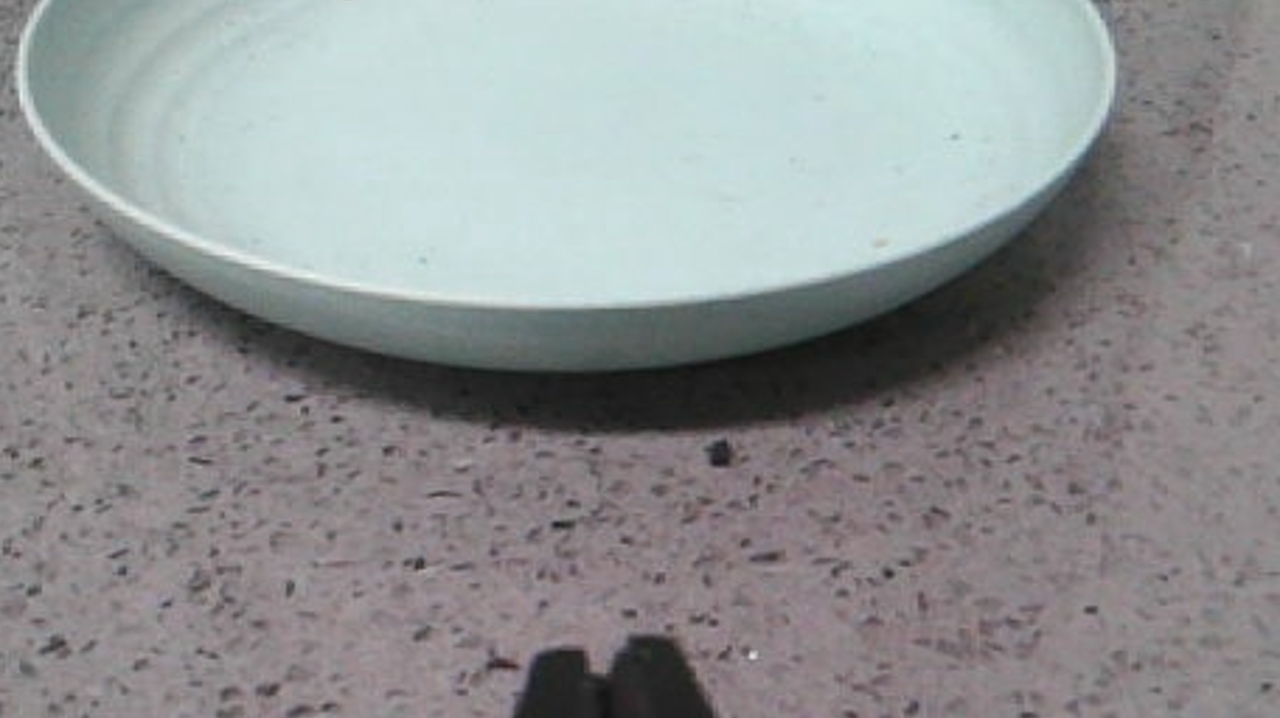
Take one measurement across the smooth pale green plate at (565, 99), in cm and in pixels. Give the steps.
Actual size ≈ 18.4 cm
Edges: (21, 106), (1112, 106)
Size in pixels = 1112 − 21 = 1091 px
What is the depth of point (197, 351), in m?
0.223
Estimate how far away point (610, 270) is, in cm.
23.8
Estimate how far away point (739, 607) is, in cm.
18.2
